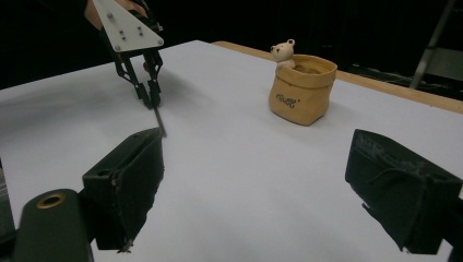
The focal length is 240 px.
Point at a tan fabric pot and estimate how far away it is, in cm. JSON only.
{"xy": [303, 83], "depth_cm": 29.7}
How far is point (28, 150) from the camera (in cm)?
31.0
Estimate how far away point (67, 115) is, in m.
0.38
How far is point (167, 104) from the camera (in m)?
0.40
